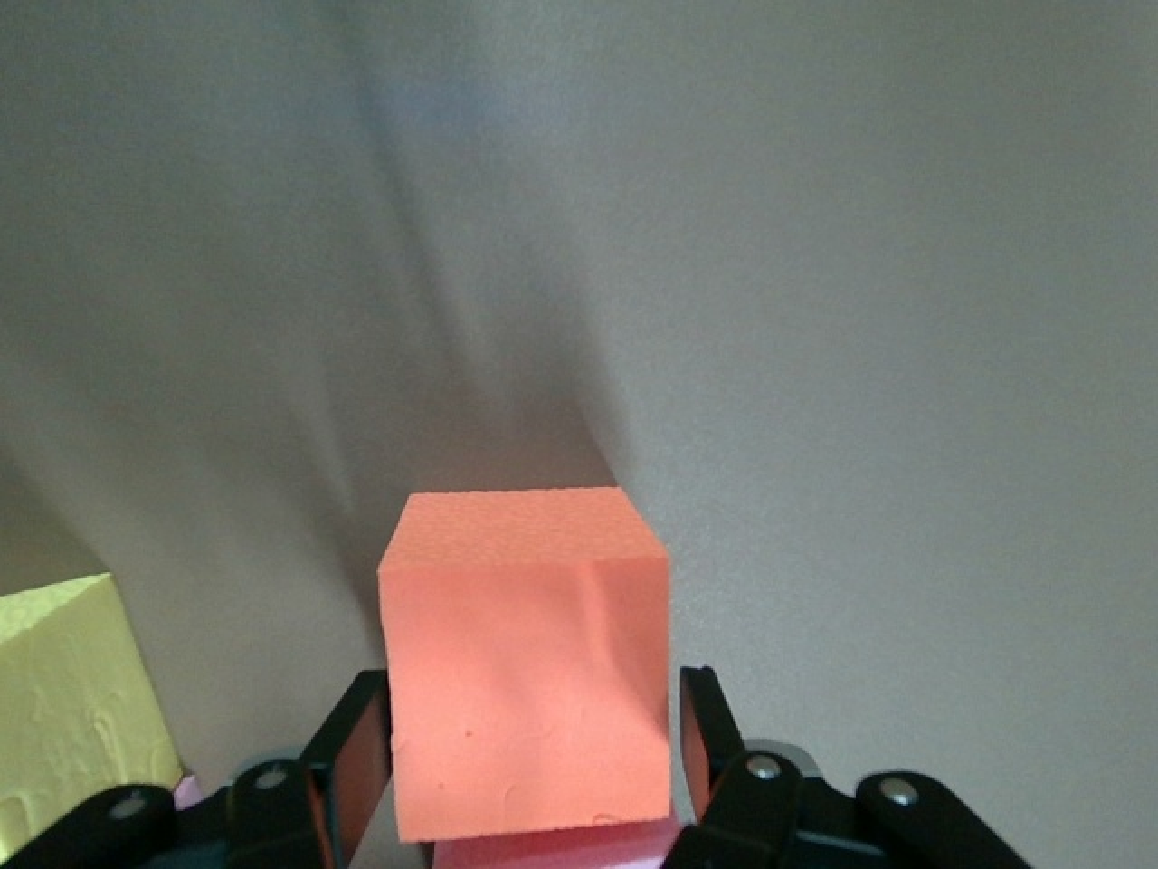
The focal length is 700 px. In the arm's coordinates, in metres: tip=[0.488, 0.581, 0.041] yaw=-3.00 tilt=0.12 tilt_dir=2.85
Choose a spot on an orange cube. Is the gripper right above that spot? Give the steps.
Orange cube: pixel (525, 659)
Spot straight below the gripper: (536, 692)
Offset right in the picture ≈ -0.003 m
Offset up in the picture ≈ 0.019 m
Picture right, in the arm's axes = (cos(yaw), sin(yaw)) = (cos(-3.00), sin(-3.00)) = (-0.990, -0.141)
Picture up, in the arm's axes = (-sin(yaw), cos(yaw)) = (0.141, -0.990)
Move = offset right * picture right + offset up * picture up = -0.003 * (-0.990, -0.141) + 0.019 * (0.141, -0.990) = (0.006, -0.018) m
Goal = tip + move = (0.488, 0.581) + (0.006, -0.018) = (0.494, 0.563) m
Length of the move = sqrt(0.006^2 + (-0.018)^2) = 0.019 m
Lined up (within 0.02 m)? 0.019 < 0.02, so yes
